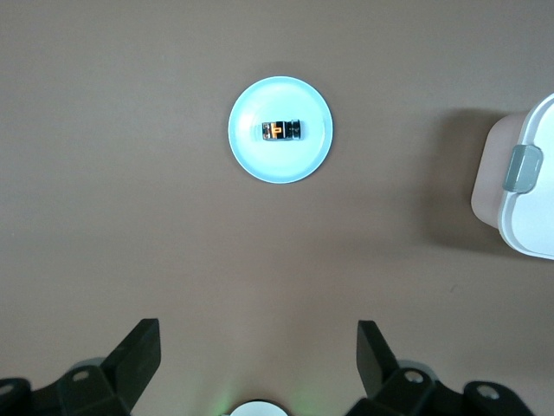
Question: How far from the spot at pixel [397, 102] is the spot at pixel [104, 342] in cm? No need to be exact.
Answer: Approximately 76 cm.

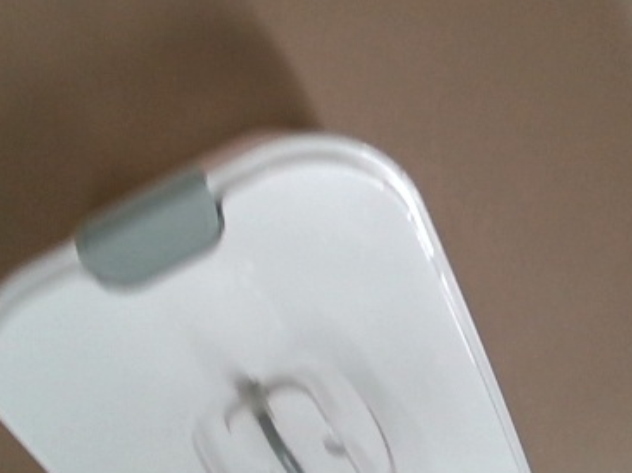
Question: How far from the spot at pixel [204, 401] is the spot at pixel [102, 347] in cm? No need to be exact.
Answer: Approximately 6 cm.

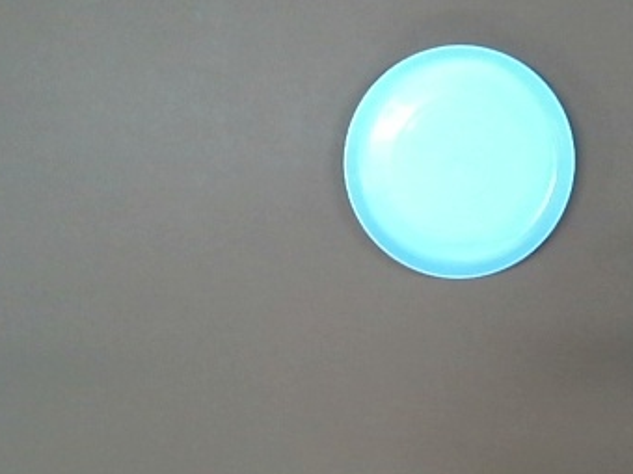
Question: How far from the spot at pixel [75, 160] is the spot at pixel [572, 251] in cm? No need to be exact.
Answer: Approximately 43 cm.

